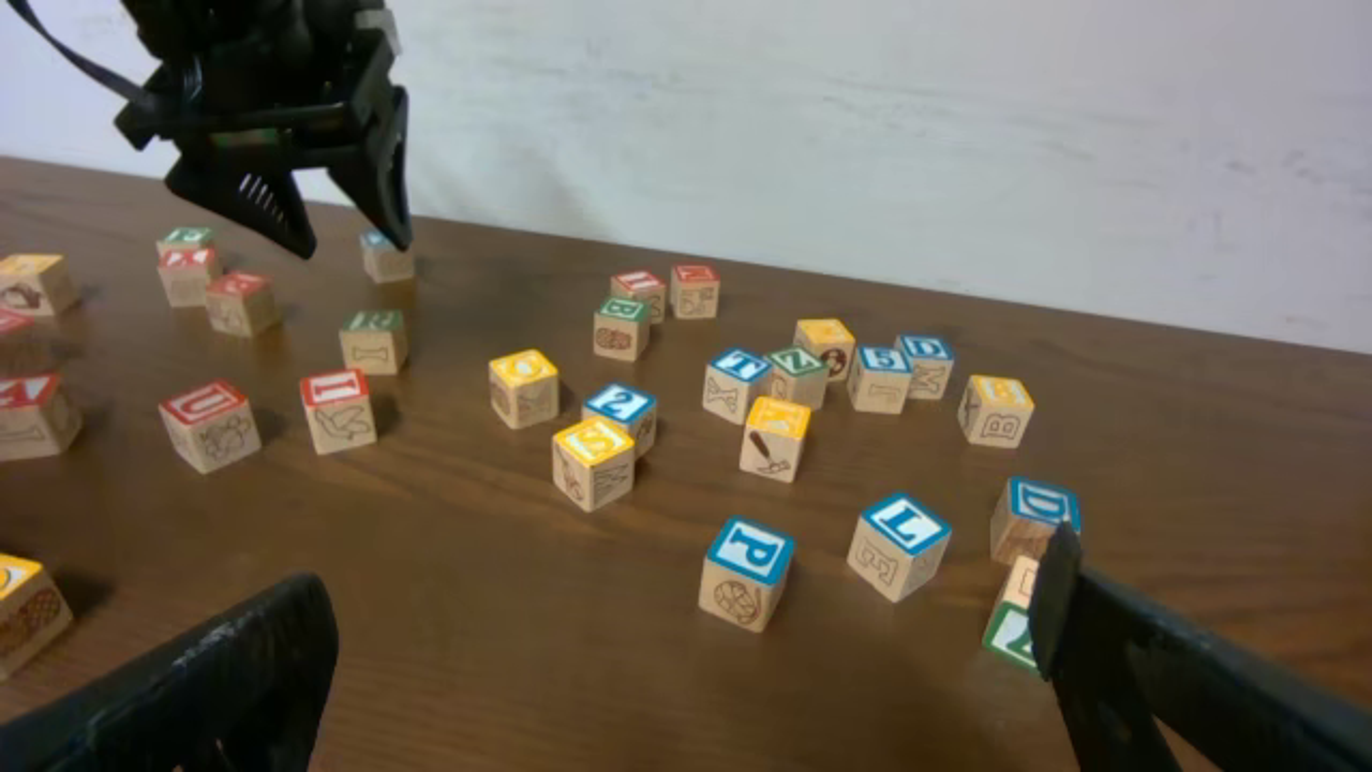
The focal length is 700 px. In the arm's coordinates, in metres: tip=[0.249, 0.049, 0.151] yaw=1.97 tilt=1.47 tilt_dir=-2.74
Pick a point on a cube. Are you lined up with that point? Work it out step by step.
Cube: at (744, 571)
Spot straight below the gripper: below the image
Error right in the image ≈ 0.032 m
Error up in the image ≈ 0.138 m
Image right, in the arm's axes = (cos(yaw), sin(yaw)) = (cos(1.97), sin(1.97)) = (-0.389, 0.921)
Image up, in the arm's axes = (-sin(yaw), cos(yaw)) = (-0.921, -0.389)
Move = error right × image right + error up × image up = 0.032 × (-0.389, 0.921) + 0.138 × (-0.921, -0.389) = (-0.140, -0.024) m
Target = tip + move = (0.249, 0.049) + (-0.140, -0.024) = (0.109, 0.025) m
Distance to move = √((-0.140)² + (-0.024)²) = 0.142 m
Lined up (within 0.02 m)? 0.142 ≥ 0.02, so no
